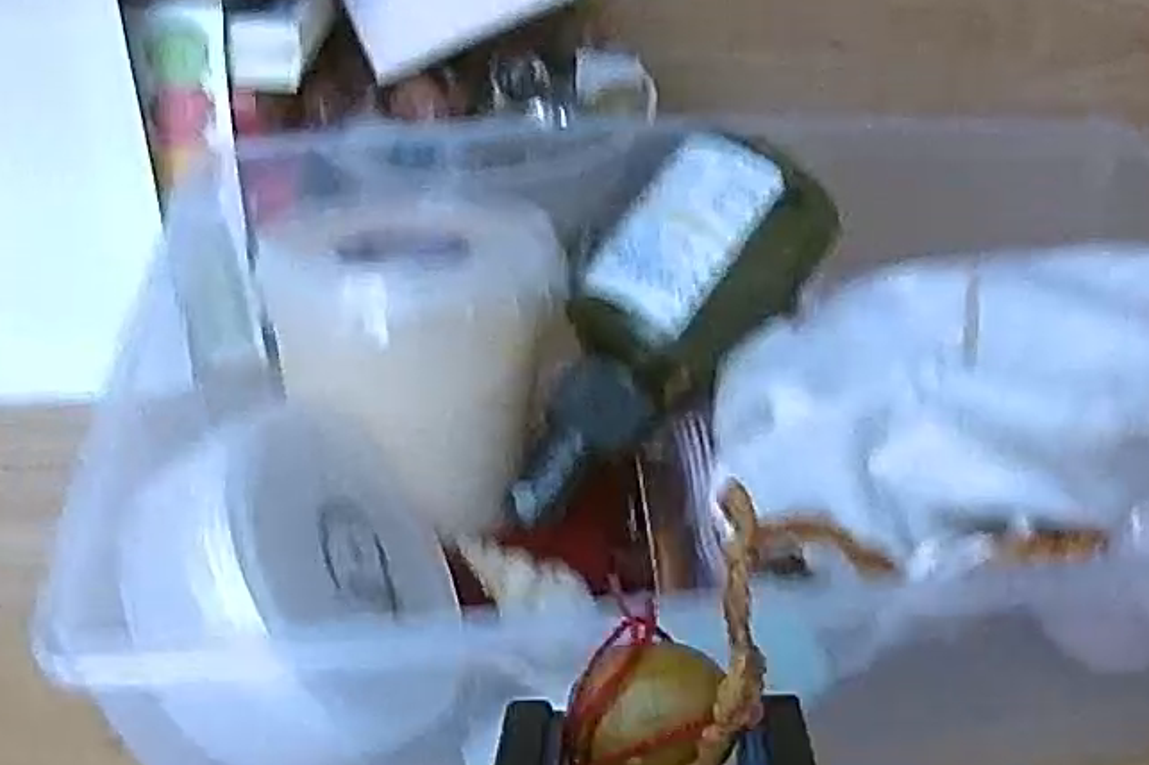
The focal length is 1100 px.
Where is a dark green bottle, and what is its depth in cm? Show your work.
Pixel: (724, 240)
Opposite edges: (509, 507), (787, 159)
Apparent span = √((787 - 509)² + (507 - 159)²) = 445 px
True span ≈ 9.4 cm
Distance from the camera = focal length × true span / apparent span = 1100 × 9.4 / 445 = 23.2 cm
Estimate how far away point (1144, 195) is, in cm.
27.7
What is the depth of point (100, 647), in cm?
14.5
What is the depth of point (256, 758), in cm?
17.1
